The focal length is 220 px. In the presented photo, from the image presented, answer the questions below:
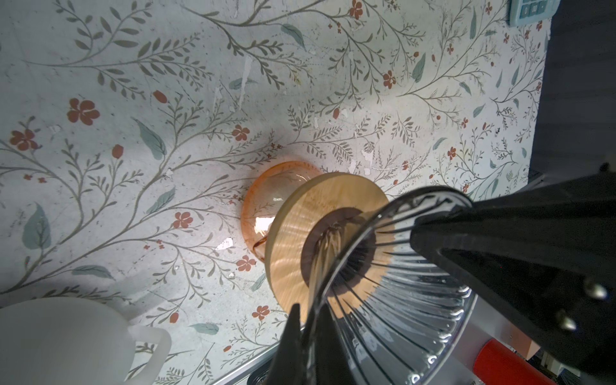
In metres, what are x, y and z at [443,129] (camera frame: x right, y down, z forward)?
(0.195, -0.085, 0.312)

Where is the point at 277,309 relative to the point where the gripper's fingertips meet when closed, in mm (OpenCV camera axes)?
(-36, 79, 163)

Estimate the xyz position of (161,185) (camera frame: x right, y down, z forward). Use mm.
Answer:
(-121, -5, 178)

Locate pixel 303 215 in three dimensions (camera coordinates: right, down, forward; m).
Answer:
(-0.003, 0.013, 0.129)

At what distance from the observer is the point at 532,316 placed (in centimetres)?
9.8

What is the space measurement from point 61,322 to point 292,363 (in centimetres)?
18.3

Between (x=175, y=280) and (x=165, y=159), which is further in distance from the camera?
(x=175, y=280)

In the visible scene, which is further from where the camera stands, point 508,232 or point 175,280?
point 175,280

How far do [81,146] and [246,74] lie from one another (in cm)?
12.9

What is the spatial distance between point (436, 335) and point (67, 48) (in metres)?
0.289

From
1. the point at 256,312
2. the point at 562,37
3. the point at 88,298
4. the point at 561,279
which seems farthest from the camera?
the point at 562,37

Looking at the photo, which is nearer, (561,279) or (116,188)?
(561,279)

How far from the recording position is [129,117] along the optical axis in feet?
0.523

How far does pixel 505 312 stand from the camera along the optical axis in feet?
0.342

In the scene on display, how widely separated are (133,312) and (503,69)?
0.562 m

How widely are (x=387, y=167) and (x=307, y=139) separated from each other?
4.77 inches

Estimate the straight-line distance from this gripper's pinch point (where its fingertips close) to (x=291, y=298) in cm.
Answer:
4.2

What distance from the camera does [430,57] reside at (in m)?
0.271

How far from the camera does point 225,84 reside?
181 millimetres

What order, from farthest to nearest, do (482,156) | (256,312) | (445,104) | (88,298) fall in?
(482,156)
(445,104)
(256,312)
(88,298)

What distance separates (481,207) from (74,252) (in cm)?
26.9

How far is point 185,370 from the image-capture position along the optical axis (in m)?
0.224

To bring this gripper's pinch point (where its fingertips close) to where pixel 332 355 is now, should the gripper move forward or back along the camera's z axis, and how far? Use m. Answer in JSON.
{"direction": "back", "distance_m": 0.028}

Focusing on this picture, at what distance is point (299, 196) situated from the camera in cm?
12.7

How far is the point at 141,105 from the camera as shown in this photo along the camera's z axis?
0.161 m

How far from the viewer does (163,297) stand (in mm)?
198

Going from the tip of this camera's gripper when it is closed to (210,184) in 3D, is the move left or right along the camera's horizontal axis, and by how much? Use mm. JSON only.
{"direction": "left", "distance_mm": 87}
